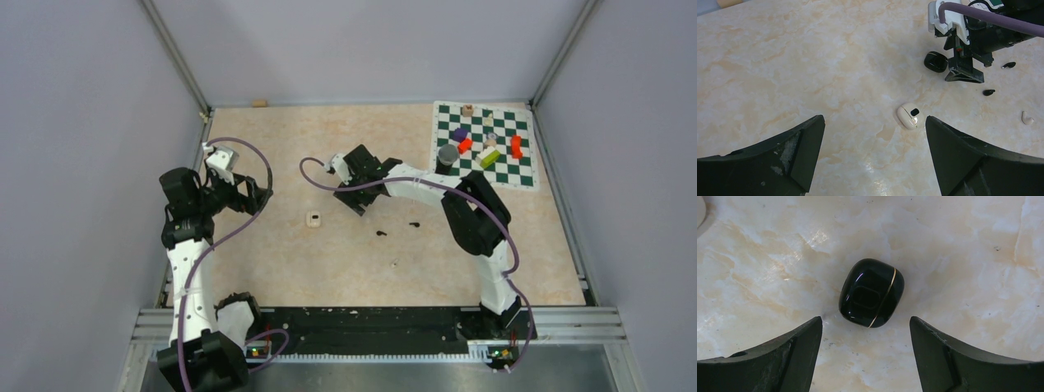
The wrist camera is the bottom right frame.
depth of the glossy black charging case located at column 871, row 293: 13 centimeters.
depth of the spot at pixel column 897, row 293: 13 centimeters.
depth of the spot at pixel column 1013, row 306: 18 centimeters.
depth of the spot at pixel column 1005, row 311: 18 centimeters.
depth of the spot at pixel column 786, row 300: 15 centimeters.
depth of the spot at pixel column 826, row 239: 13 centimeters.
